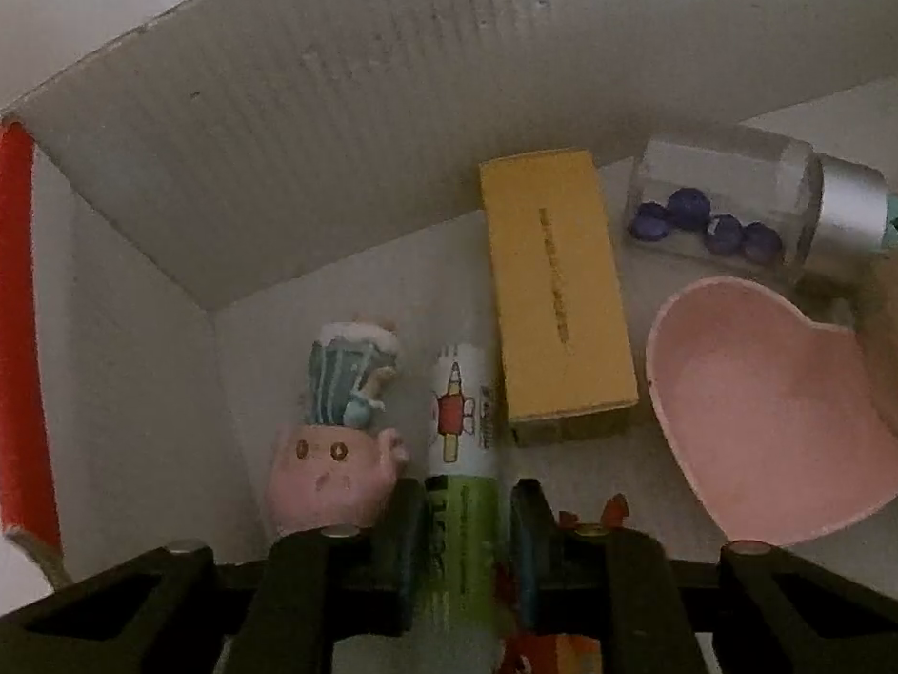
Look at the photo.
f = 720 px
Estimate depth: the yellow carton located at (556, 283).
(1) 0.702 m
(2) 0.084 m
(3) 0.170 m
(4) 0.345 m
3
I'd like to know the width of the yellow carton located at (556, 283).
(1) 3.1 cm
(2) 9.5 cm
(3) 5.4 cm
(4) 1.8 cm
1
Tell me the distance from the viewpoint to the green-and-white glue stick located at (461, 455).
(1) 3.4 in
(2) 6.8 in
2
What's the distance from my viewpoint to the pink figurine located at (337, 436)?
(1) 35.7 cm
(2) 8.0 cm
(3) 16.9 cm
3
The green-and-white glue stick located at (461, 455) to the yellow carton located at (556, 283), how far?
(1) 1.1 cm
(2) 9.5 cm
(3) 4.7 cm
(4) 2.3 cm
3
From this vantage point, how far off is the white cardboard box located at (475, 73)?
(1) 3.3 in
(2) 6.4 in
2
